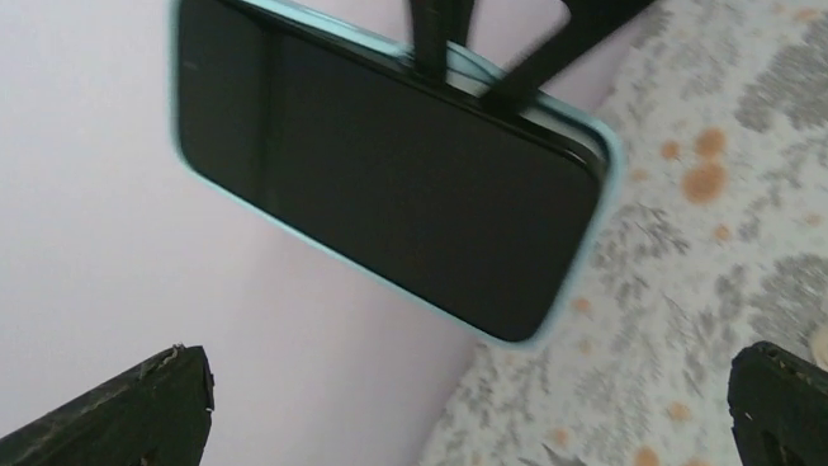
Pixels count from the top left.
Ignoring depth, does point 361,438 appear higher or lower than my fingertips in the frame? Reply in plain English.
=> In the frame, point 361,438 appears lower than the fingertips.
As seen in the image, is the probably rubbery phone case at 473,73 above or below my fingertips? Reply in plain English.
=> The probably rubbery phone case at 473,73 appears above the fingertips in the image.
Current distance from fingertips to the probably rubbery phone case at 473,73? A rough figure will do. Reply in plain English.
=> From the fingertips, the distance to the probably rubbery phone case at 473,73 comes to 0.09 metres.
